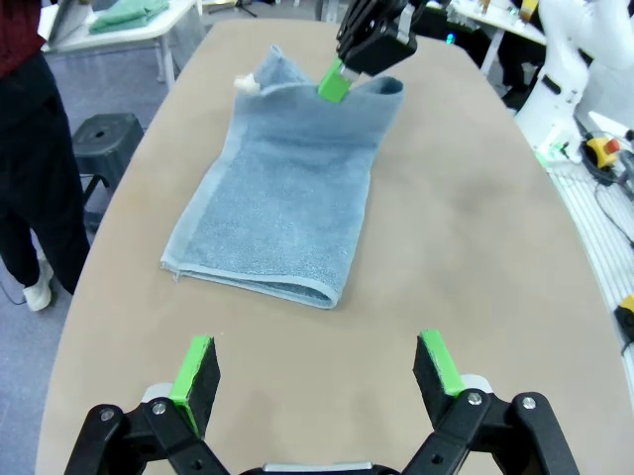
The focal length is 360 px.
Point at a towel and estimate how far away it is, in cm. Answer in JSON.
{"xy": [287, 198], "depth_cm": 38.0}
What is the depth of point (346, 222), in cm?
37.0
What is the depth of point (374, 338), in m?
0.30
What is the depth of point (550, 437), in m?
0.07
